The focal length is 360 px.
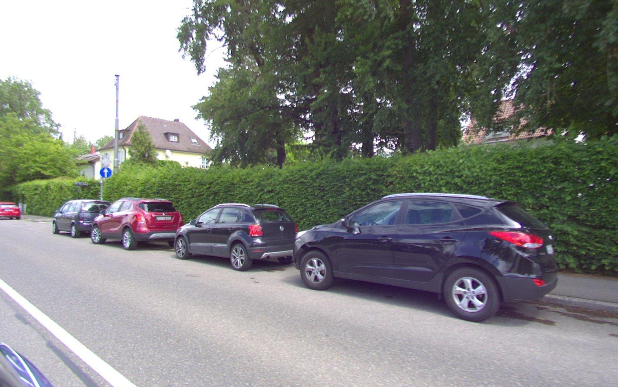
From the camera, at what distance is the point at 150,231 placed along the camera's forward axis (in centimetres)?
1169

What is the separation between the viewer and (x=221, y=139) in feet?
88.7

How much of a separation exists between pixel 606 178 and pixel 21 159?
52370 millimetres

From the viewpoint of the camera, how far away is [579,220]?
23.4 ft

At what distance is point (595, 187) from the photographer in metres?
6.80

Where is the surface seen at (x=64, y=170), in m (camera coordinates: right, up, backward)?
(-29.26, 2.63, -44.33)

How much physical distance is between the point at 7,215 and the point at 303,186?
101 ft

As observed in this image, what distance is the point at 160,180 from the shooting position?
59.9ft

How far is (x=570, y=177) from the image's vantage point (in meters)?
7.06

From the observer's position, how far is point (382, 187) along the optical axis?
9810mm

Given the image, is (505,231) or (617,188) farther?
(617,188)

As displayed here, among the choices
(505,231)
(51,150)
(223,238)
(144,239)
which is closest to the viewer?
(505,231)

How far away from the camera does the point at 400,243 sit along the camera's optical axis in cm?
539

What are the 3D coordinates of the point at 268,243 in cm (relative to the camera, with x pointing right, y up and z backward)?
(-88, -106, -803)

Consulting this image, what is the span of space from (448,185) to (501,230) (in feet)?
14.0

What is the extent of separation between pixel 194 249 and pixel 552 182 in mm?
8218

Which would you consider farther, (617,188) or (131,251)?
(131,251)

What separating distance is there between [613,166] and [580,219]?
1.20 m

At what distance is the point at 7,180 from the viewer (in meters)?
45.7

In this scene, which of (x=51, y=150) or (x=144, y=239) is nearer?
(x=144, y=239)

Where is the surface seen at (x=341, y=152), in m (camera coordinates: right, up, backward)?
(1.46, 1.79, -16.39)

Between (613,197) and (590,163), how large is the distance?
71 centimetres

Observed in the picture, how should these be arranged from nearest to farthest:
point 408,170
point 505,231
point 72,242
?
point 505,231
point 408,170
point 72,242
